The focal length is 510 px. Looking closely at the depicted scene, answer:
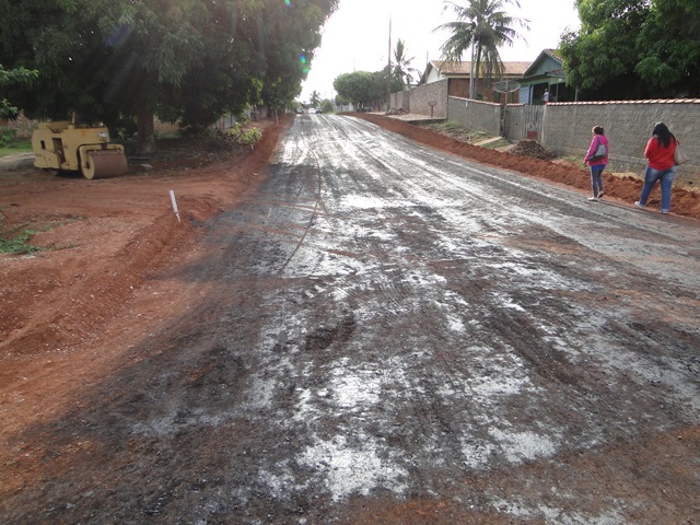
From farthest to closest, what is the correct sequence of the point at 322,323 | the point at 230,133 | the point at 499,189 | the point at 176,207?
the point at 230,133
the point at 499,189
the point at 176,207
the point at 322,323

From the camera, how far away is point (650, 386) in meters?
3.84

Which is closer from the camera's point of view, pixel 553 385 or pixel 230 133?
pixel 553 385

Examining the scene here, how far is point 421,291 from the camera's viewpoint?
19.4ft

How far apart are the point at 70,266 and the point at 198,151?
606 inches

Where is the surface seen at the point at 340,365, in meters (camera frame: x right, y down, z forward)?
(-0.08, 0.88, 4.32)

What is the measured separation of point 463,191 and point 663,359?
8514mm

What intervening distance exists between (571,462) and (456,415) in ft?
2.56

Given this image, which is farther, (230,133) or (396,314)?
(230,133)

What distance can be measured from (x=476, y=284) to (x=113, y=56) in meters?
13.6

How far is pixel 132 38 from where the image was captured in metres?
14.1

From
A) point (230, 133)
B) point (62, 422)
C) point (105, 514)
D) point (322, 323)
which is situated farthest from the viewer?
point (230, 133)

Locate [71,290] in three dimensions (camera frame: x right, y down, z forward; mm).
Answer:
(-3277, 328, 6000)

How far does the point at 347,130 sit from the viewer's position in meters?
34.4

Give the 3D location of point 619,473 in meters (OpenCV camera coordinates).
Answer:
(1.57, 1.22, 2.96)

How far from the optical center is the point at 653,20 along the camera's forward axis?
18.9 m

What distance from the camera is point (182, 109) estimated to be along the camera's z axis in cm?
2009

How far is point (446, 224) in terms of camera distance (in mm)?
9094

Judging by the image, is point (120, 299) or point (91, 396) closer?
point (91, 396)

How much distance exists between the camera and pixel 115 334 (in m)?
5.25

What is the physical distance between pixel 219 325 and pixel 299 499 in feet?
8.99

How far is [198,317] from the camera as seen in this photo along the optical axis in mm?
5508

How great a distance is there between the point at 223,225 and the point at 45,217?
10.7 ft
